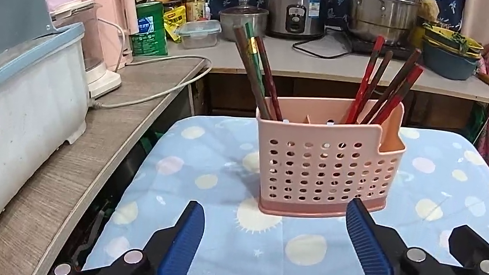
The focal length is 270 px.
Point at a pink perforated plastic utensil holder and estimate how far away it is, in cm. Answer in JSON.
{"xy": [316, 163], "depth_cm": 30.0}
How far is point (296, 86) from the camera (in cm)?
80.5
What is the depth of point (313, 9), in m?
0.90
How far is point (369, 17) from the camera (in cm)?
80.6
